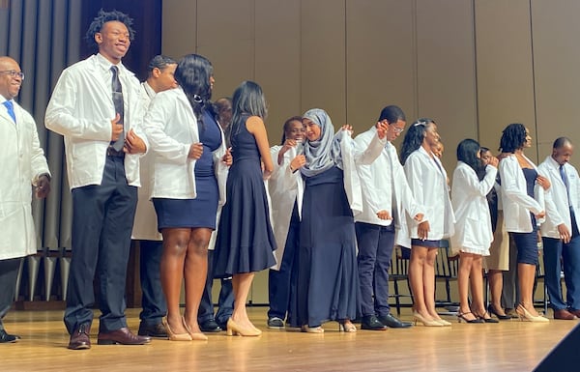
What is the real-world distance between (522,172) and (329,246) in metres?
2.12

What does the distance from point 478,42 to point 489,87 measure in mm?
514

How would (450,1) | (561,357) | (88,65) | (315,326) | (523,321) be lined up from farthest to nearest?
(450,1), (523,321), (315,326), (88,65), (561,357)

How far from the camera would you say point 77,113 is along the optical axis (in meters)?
3.22

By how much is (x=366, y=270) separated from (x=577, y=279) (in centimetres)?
232

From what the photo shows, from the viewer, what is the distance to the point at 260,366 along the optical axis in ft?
8.03

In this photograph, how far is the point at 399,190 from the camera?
478 cm

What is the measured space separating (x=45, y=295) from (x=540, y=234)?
486 centimetres

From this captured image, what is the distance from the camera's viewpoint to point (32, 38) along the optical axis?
778 cm

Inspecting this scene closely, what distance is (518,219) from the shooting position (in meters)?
5.54

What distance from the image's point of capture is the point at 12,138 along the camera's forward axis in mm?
3648

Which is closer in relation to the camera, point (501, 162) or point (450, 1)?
point (501, 162)

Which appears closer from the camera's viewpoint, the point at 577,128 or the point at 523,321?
the point at 523,321

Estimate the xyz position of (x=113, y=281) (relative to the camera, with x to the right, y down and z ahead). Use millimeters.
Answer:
(-775, 421, 3236)

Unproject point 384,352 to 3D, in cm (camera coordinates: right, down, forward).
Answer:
(39, 68, 303)

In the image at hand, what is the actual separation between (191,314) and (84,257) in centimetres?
68

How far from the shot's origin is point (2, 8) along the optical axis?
25.4 feet

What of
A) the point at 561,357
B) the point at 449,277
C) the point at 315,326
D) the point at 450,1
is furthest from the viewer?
the point at 450,1

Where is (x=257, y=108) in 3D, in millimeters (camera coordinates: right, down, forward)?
(-174, -416, 3959)

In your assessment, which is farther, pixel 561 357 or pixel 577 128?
pixel 577 128

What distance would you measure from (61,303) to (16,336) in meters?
4.15

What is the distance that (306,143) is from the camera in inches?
173

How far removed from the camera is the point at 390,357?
9.20 feet
